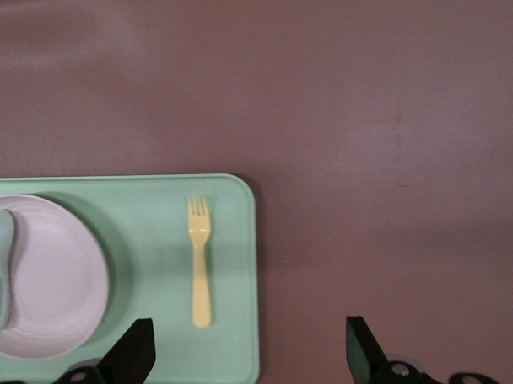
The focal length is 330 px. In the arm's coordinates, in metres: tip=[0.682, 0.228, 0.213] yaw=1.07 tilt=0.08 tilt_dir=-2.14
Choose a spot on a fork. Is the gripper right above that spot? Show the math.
Fork: at (199, 226)
Going straight down, the gripper lands at: (276, 234)
Gap right in the picture ≈ -0.088 m
Gap up in the picture ≈ 0.010 m
Picture right, in the arm's axes = (cos(yaw), sin(yaw)) = (cos(1.07), sin(1.07)) = (0.480, 0.877)
Picture up, in the arm's axes = (-sin(yaw), cos(yaw)) = (-0.877, 0.480)
Move = gap right × picture right + gap up × picture up = -0.088 × (0.480, 0.877) + 0.010 × (-0.877, 0.480) = (-0.051, -0.072) m
Goal = tip + move = (0.682, 0.228) + (-0.051, -0.072) = (0.631, 0.156) m
Distance to move = √((-0.051)² + (-0.072)²) = 0.088 m
Lined up (within 0.02 m)? 0.088 ≥ 0.02, so no
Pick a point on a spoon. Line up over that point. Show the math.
Spoon: at (6, 219)
Going straight down, the gripper lands at: (276, 234)
Gap right in the picture ≈ -0.310 m
Gap up in the picture ≈ 0.020 m
Picture right, in the arm's axes = (cos(yaw), sin(yaw)) = (cos(1.07), sin(1.07)) = (0.480, 0.877)
Picture up, in the arm's axes = (-sin(yaw), cos(yaw)) = (-0.877, 0.480)
Move = gap right × picture right + gap up × picture up = -0.310 × (0.480, 0.877) + 0.020 × (-0.877, 0.480) = (-0.166, -0.262) m
Goal = tip + move = (0.682, 0.228) + (-0.166, -0.262) = (0.516, -0.034) m
Distance to move = √((-0.166)² + (-0.262)²) = 0.310 m
Lined up already (within 0.02 m)? 0.310 ≥ 0.02, so no
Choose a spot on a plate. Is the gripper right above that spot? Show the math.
Plate: at (59, 265)
Going straight down, the gripper lands at: (276, 234)
Gap right in the picture ≈ -0.262 m
Gap up in the picture ≈ -0.038 m
Picture right, in the arm's axes = (cos(yaw), sin(yaw)) = (cos(1.07), sin(1.07)) = (0.480, 0.877)
Picture up, in the arm's axes = (-sin(yaw), cos(yaw)) = (-0.877, 0.480)
Move = gap right × picture right + gap up × picture up = -0.262 × (0.480, 0.877) + (-0.038) × (-0.877, 0.480) = (-0.092, -0.248) m
Goal = tip + move = (0.682, 0.228) + (-0.092, -0.248) = (0.590, -0.020) m
Distance to move = √((-0.092)² + (-0.248)²) = 0.265 m
Lined up (within 0.02 m)? 0.265 ≥ 0.02, so no
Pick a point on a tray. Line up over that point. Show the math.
Tray: at (136, 214)
Going straight down, the gripper lands at: (276, 234)
Gap right in the picture ≈ -0.162 m
Gap up in the picture ≈ 0.024 m
Picture right, in the arm's axes = (cos(yaw), sin(yaw)) = (cos(1.07), sin(1.07)) = (0.480, 0.877)
Picture up, in the arm's axes = (-sin(yaw), cos(yaw)) = (-0.877, 0.480)
Move = gap right × picture right + gap up × picture up = -0.162 × (0.480, 0.877) + 0.024 × (-0.877, 0.480) = (-0.099, -0.131) m
Goal = tip + move = (0.682, 0.228) + (-0.099, -0.131) = (0.583, 0.097) m
Distance to move = √((-0.099)² + (-0.131)²) = 0.164 m
Lined up already (within 0.02 m)? 0.164 ≥ 0.02, so no
